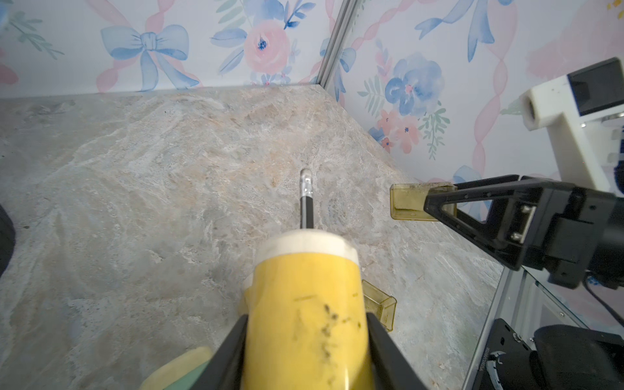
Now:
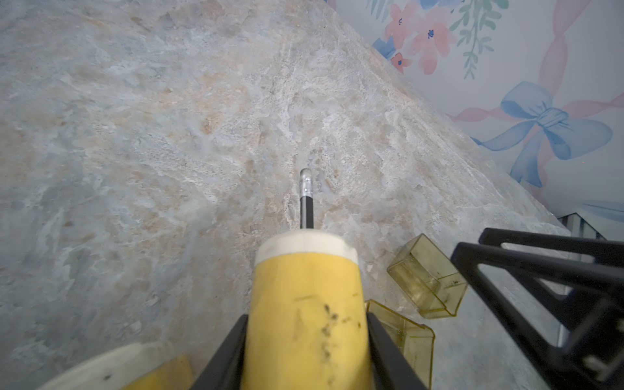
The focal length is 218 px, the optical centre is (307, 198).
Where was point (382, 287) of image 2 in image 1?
[370, 281]
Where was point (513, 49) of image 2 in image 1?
[455, 146]
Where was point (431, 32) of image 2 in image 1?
[407, 129]
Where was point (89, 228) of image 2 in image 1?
[224, 231]
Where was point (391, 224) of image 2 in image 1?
[377, 247]
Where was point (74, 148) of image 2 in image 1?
[213, 191]
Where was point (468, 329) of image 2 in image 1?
[422, 312]
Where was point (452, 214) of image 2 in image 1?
[417, 245]
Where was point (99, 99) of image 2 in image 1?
[221, 165]
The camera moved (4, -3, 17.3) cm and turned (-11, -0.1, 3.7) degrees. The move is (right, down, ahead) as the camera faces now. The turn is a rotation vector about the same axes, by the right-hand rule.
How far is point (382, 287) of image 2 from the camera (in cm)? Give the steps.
Same point in image 1: (370, 281)
Lens distortion: small
Without the rotation = (370, 281) rotated by (11, 0.1, -3.7) degrees = (371, 232)
Parallax in y = 232 - 287 = -55 px
Pixels from centre = 232 - 198 = 34 px
Depth = (focal length * move down - pixels from centre * move ahead) / parallax = (218 * (-3) - 34 * 17.3) / (-55) = (-654 - 588.2) / (-55) = -1242.2 / (-55) = 22.6 cm
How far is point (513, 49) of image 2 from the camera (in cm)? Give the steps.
Same point in image 1: (455, 146)
Lens distortion: small, but non-square pixels can throw off triangulation
Depth by eye ≈ 34.3 cm
